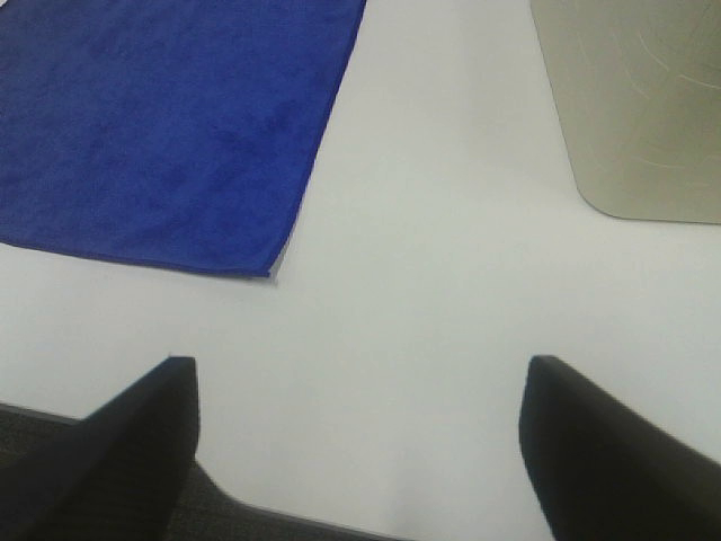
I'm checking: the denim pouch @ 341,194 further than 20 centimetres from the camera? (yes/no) No denim pouch in view
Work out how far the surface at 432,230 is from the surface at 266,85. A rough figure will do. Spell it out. Eighteen centimetres
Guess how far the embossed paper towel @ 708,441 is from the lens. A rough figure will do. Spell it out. Not visible
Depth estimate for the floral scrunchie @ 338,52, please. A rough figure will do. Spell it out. Floral scrunchie not visible
